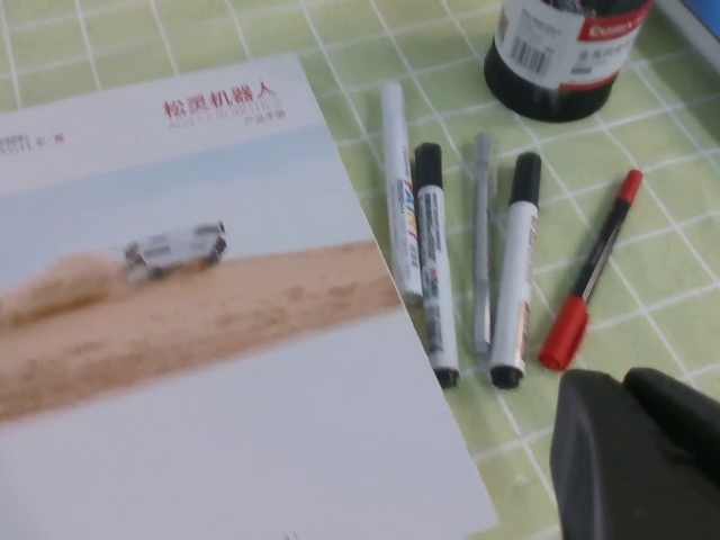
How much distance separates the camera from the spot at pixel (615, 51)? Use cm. 38.5 centimetres
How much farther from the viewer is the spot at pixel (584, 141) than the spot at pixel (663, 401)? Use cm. 32.0 centimetres
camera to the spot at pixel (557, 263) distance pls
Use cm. 37.5 centimetres
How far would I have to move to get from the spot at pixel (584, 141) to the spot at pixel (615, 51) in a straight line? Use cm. 5.6 centimetres
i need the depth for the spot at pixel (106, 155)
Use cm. 37.7 centimetres
